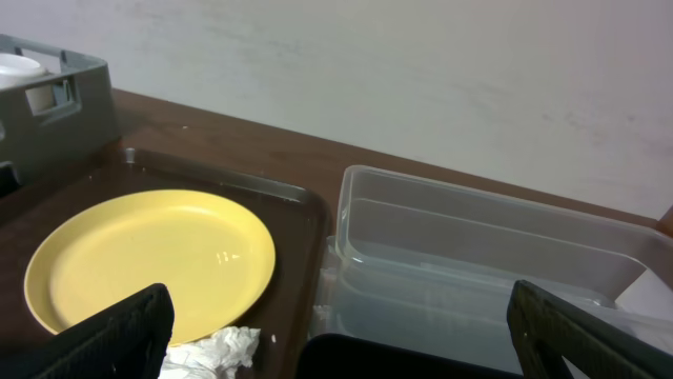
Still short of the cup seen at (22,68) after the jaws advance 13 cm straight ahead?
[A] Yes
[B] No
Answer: A
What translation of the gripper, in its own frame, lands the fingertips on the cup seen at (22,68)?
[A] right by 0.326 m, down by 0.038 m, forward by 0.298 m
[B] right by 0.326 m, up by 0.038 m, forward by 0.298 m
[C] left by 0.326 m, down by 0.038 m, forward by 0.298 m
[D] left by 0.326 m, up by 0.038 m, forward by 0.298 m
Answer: D
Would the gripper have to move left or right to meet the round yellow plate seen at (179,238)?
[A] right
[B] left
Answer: B
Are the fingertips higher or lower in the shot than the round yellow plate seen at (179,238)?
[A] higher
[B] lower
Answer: B
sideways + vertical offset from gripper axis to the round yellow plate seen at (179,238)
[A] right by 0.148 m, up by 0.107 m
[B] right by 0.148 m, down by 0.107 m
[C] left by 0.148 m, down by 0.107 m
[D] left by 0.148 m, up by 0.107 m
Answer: C
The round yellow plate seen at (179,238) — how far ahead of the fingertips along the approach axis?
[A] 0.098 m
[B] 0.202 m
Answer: B
